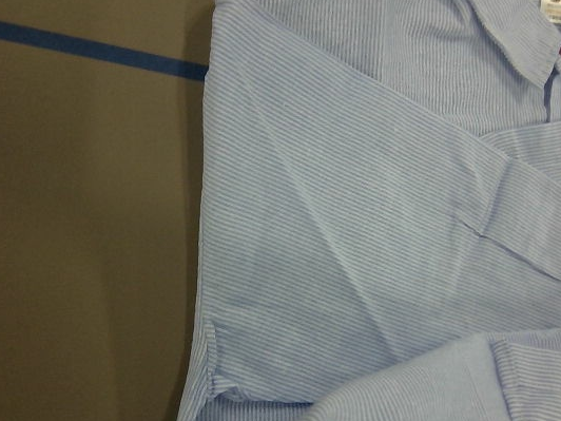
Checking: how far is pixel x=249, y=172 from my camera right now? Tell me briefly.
Looks like 11.5 inches.
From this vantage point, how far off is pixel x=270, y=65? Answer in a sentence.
Pixel x=270, y=65 sits about 11.7 inches away.
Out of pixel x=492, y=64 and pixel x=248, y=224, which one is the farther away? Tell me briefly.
Farther: pixel x=492, y=64
